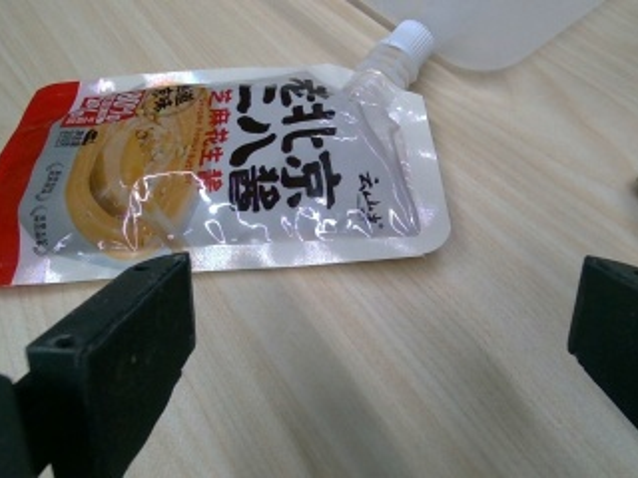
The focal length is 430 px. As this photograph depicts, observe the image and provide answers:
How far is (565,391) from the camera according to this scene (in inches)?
4.54

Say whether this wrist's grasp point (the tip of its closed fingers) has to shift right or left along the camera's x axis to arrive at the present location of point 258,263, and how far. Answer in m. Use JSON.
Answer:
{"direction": "left", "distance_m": 0.034}

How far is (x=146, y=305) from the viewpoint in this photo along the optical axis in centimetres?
7.2

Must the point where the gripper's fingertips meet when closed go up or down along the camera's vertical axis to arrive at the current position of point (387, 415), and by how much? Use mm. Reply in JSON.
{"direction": "down", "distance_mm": 42}

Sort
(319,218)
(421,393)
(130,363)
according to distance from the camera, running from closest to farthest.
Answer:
(130,363), (421,393), (319,218)

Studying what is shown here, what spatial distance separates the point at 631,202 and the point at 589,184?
14 mm

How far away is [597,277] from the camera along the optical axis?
0.262 feet

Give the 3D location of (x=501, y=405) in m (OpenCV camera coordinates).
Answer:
(0.050, 0.045, 0.116)

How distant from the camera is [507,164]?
0.502 ft

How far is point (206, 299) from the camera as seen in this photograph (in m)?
0.141

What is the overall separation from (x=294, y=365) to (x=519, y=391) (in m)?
0.064

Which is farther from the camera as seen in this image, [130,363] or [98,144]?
[98,144]

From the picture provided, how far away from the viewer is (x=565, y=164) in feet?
0.493

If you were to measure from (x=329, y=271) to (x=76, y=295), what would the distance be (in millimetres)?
85

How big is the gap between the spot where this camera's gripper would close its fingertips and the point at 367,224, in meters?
0.028

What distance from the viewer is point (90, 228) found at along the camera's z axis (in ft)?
0.482

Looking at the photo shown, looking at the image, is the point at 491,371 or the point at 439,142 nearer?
the point at 491,371

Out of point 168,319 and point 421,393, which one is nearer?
point 168,319

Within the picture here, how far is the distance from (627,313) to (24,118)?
21.2cm

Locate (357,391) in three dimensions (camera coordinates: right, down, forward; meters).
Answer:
(0.011, 0.043, 0.122)

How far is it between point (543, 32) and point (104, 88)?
18.4 cm

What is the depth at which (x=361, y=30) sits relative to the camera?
0.640ft

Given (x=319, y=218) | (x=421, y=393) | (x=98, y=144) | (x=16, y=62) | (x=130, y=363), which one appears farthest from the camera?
(x=16, y=62)

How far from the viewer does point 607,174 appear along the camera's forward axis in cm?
14.6

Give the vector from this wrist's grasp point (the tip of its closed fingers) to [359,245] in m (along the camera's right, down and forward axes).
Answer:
(-0.001, -0.004, 0.026)

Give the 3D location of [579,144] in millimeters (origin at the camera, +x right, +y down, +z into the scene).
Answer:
(95, -35, 154)

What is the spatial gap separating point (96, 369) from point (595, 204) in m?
0.151
